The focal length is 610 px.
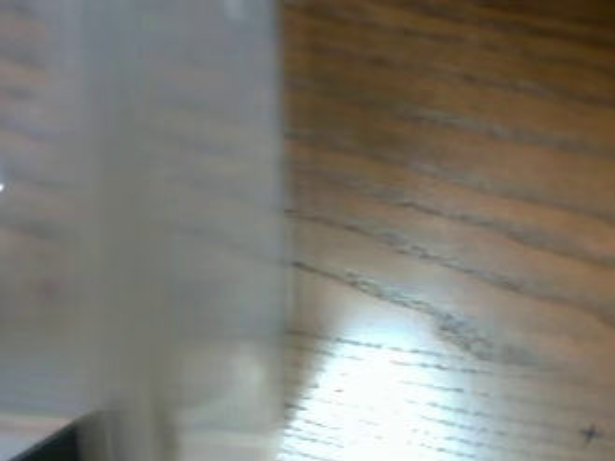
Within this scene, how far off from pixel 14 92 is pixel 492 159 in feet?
0.438

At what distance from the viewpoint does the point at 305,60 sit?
0.158 metres

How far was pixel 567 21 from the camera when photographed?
13.9cm

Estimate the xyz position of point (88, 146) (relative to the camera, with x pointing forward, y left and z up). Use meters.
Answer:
(0.180, 0.060, 0.024)

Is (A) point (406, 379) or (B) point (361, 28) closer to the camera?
(B) point (361, 28)

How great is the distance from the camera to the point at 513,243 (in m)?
0.156

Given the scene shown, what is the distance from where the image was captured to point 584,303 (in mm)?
156

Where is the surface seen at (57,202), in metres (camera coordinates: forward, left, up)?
(0.187, 0.071, 0.008)

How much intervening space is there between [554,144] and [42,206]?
0.477ft

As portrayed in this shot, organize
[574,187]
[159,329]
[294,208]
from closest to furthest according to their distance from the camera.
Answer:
[574,187], [294,208], [159,329]

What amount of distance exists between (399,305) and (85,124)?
10.1cm

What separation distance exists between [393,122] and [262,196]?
0.042m

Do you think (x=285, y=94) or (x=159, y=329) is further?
(x=159, y=329)

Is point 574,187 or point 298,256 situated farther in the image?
point 298,256

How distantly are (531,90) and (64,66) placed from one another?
12.6cm

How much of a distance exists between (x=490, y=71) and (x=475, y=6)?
0.016m

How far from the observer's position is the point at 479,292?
0.532 ft

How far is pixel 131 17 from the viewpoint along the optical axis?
16.7cm

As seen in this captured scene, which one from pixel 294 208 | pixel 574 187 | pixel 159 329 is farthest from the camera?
pixel 159 329

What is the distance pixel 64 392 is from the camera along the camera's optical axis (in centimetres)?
20.4

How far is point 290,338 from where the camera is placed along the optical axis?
0.589 ft

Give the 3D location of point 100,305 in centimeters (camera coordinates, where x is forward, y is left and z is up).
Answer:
(19.2, 6.1, -2.2)

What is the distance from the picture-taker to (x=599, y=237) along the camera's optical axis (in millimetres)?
150
